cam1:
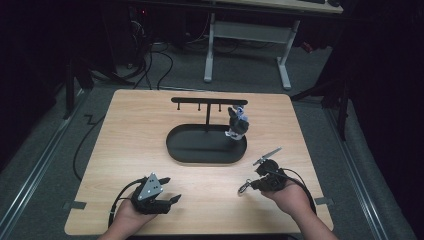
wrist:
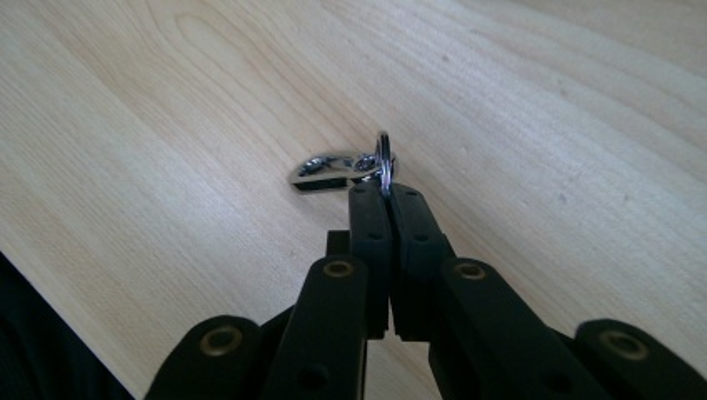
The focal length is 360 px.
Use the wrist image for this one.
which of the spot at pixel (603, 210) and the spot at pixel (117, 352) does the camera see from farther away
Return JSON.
{"estimate": "spot at pixel (117, 352)"}
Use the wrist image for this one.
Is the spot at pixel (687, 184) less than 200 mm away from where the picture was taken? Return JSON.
{"estimate": true}
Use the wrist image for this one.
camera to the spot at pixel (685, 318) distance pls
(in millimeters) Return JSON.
{"estimate_mm": 129}
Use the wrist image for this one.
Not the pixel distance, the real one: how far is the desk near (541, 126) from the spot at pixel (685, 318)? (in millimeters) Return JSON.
{"estimate_mm": 86}
